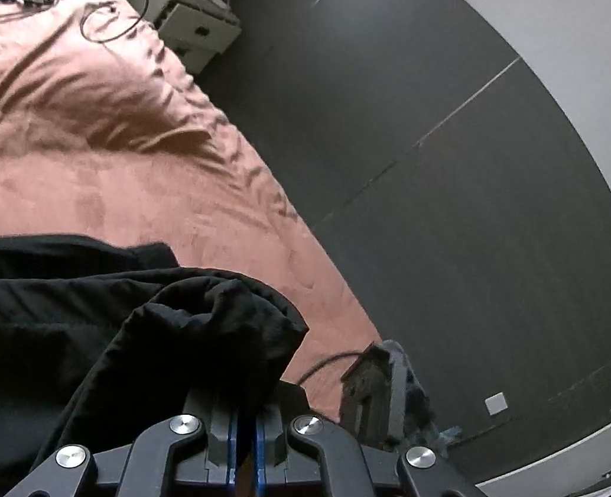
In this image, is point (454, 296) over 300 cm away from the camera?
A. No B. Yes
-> A.
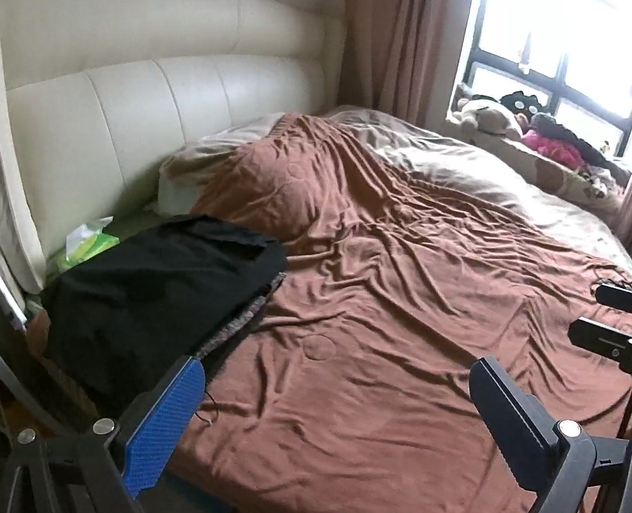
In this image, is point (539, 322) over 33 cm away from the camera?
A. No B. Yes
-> B.
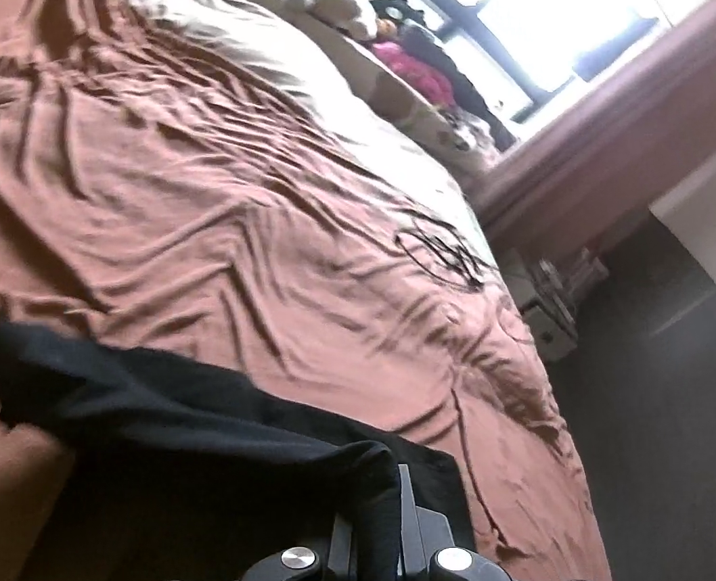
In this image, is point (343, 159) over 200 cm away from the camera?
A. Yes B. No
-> B.
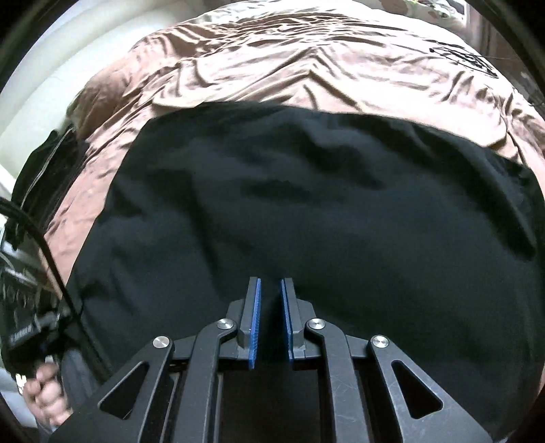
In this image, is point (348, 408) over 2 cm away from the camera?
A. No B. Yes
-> B.
